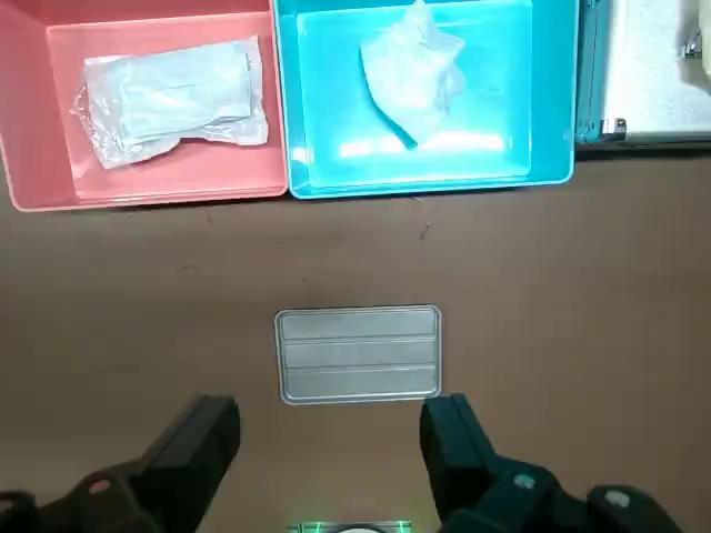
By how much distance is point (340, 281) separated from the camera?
0.609 meters

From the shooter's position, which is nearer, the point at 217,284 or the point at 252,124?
the point at 252,124

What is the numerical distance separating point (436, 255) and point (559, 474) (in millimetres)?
405

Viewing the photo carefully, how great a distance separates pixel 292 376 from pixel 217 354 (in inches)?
4.56

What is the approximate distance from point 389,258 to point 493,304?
0.165 m

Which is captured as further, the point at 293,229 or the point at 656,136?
the point at 293,229

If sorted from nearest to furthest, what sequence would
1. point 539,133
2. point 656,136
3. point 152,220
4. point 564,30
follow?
point 656,136 → point 564,30 → point 539,133 → point 152,220

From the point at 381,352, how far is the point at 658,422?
437 mm

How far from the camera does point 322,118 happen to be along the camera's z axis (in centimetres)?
56.4

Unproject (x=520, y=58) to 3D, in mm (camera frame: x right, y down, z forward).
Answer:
(207, -273, 546)

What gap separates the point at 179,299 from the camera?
0.615 metres

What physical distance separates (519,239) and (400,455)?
37.2 centimetres

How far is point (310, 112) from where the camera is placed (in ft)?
1.845

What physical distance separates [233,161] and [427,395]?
0.433 meters

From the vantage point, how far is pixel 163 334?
62.6 cm

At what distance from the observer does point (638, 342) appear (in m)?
0.622

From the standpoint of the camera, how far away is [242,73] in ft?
1.714

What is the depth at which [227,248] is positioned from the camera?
0.600m

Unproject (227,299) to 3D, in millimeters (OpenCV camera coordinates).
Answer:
(-188, 40, 615)

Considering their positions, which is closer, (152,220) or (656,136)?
(656,136)

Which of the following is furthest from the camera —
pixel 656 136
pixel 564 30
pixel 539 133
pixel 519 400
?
pixel 519 400

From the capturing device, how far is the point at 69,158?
573mm

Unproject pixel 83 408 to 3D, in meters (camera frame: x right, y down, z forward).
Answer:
(-0.420, 0.210, 0.651)
